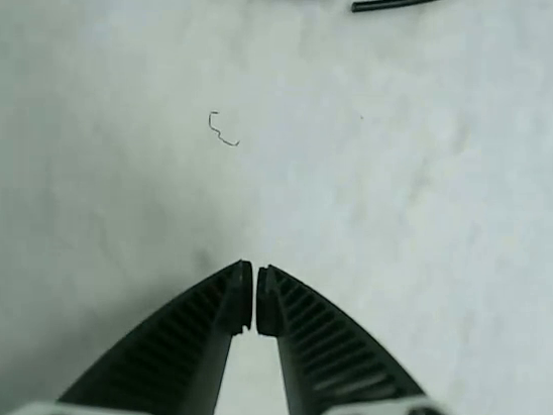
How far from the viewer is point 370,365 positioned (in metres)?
0.091

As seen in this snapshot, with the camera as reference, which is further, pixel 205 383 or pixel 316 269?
pixel 316 269

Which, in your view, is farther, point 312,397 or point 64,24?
point 64,24

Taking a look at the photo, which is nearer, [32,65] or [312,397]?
[312,397]

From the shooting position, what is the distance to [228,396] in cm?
14.1

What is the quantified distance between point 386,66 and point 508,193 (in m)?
0.064

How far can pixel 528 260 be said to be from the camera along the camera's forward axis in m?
0.168

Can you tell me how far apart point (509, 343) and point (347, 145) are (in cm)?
9.0

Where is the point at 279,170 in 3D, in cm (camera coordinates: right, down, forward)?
(0.1, -1.2, 15.3)

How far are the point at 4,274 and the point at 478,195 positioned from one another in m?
0.157

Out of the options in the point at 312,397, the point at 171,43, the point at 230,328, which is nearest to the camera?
the point at 312,397

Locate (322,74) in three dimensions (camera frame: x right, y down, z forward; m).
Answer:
(0.016, -0.046, 0.160)

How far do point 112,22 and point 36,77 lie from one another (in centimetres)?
2.9

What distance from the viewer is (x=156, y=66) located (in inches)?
5.81

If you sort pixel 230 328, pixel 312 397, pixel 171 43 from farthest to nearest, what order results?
pixel 171 43
pixel 230 328
pixel 312 397

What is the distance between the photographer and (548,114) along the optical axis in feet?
0.577

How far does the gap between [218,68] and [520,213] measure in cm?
11.9

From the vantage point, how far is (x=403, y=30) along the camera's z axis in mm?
168

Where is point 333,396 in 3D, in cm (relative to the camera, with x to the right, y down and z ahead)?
(1.0, 3.4, 8.3)

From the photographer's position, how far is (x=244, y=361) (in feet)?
0.470

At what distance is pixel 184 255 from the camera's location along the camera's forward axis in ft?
0.468

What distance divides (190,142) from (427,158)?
0.273 feet

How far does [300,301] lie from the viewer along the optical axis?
0.111 metres
